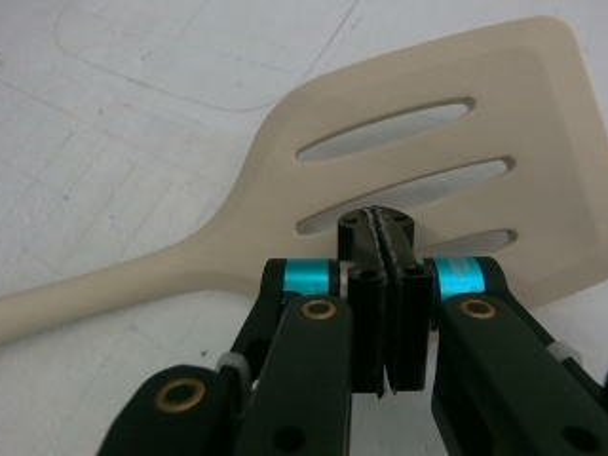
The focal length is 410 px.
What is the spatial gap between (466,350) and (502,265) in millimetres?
41

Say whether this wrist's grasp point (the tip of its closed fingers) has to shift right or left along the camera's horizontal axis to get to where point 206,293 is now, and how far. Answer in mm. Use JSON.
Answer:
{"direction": "left", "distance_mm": 47}

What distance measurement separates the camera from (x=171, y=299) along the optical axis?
0.452ft

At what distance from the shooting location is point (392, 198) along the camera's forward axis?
13.0cm

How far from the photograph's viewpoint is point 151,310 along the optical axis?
0.138 m

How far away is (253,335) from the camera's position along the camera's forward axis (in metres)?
0.074

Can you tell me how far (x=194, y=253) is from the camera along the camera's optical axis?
0.132 m

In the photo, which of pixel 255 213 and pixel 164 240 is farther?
pixel 164 240

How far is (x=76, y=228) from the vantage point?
0.159m

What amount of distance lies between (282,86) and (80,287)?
0.101 metres

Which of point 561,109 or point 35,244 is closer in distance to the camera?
point 561,109

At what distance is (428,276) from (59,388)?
5.00 inches

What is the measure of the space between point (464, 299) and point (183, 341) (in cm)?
9.2

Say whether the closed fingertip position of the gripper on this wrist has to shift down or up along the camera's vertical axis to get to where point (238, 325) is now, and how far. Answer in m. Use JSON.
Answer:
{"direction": "down", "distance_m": 0.023}

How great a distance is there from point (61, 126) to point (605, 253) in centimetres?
20.5

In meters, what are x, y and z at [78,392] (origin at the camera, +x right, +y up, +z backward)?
(-0.071, -0.052, -0.135)

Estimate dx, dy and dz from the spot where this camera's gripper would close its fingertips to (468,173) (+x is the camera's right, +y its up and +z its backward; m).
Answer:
(0.038, 0.024, -0.021)

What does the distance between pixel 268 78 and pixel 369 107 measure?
77 millimetres

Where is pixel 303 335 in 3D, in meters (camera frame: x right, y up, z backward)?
(0.000, -0.016, -0.063)

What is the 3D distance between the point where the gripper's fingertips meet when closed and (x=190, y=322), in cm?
6.0

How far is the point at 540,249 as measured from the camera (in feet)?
0.299

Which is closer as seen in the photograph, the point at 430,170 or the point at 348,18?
the point at 430,170

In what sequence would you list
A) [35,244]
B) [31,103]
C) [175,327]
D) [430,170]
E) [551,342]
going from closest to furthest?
[551,342] → [430,170] → [175,327] → [35,244] → [31,103]

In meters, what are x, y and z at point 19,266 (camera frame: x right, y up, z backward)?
(-0.105, -0.015, -0.160)

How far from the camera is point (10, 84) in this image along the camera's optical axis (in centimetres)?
20.2

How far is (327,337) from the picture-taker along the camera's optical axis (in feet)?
0.204

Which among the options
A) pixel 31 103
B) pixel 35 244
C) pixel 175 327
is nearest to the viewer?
pixel 175 327
